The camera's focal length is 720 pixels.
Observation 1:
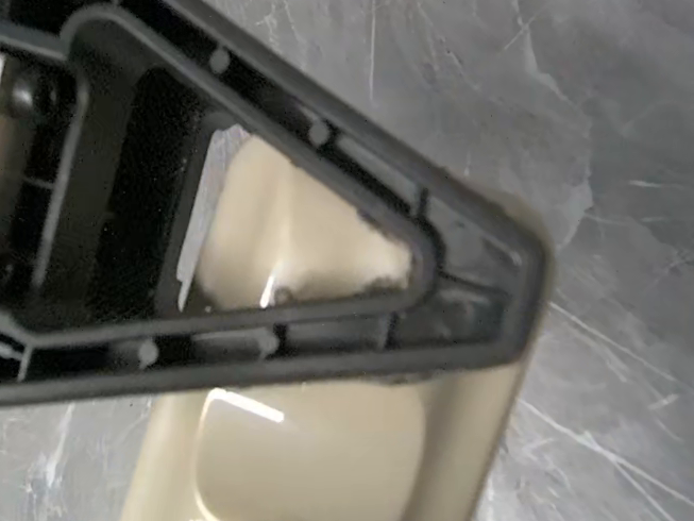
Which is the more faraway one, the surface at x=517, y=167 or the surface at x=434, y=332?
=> surface at x=517, y=167
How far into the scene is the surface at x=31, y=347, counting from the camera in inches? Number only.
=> 3.3
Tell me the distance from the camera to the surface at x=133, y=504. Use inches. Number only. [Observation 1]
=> 4.2
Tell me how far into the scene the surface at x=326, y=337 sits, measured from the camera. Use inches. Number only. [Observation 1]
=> 3.6
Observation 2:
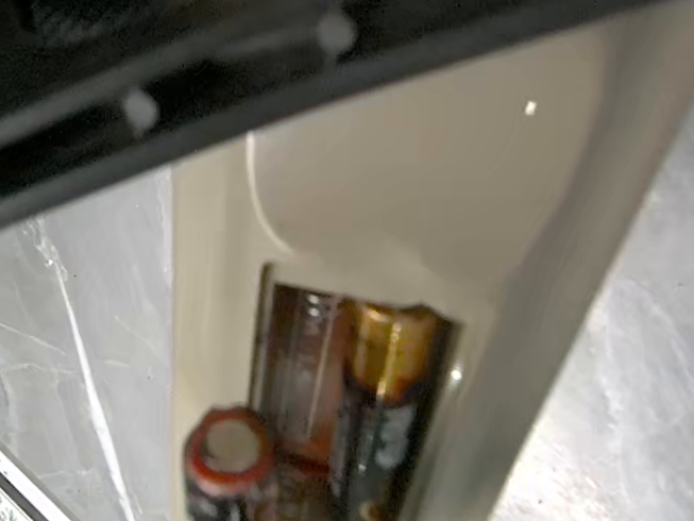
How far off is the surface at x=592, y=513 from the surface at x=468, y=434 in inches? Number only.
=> 7.3
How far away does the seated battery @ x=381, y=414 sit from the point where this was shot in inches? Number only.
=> 3.6
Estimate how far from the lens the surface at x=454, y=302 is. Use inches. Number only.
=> 3.1
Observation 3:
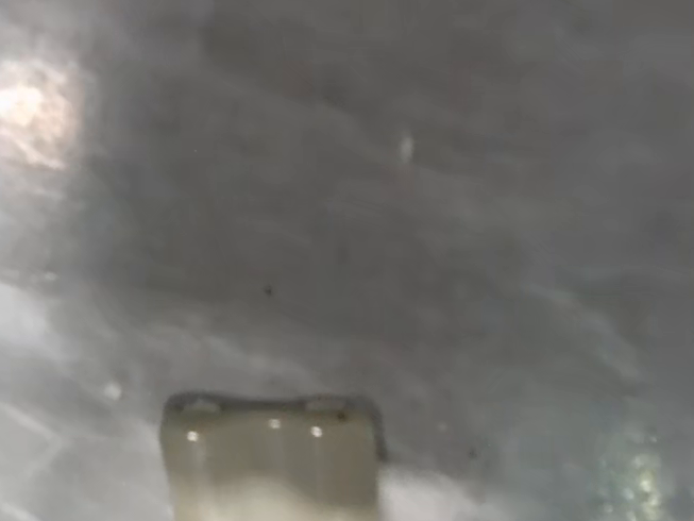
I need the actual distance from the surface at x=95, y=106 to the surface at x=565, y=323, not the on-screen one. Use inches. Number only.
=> 1.8
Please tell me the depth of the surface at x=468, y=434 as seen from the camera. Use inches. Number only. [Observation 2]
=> 3.6
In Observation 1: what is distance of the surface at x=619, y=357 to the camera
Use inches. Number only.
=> 12.0
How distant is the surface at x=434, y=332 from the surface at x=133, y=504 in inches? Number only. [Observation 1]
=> 2.1
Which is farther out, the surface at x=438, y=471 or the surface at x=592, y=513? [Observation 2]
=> surface at x=592, y=513
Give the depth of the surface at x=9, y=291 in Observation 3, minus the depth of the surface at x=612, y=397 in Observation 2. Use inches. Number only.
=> -6.9
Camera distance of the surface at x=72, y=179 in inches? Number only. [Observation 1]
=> 3.6
